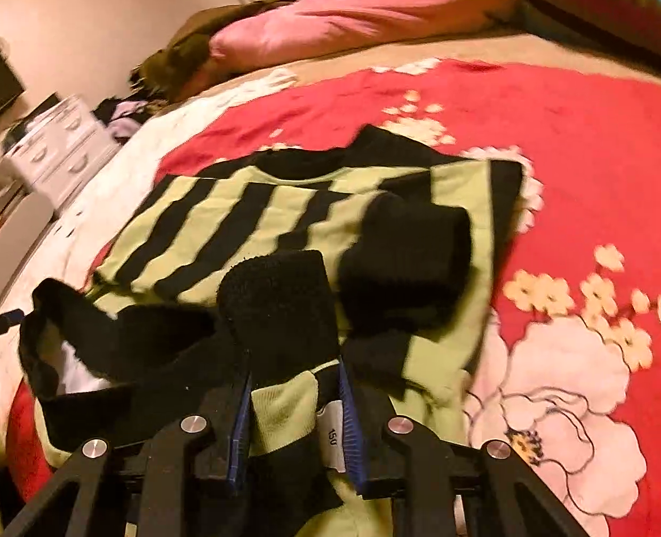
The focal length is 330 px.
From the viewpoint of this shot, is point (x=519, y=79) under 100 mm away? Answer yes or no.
no
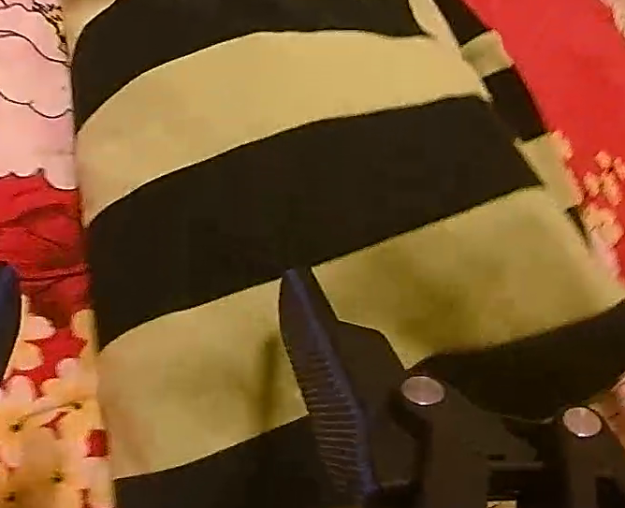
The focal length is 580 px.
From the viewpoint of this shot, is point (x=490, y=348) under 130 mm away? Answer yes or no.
no
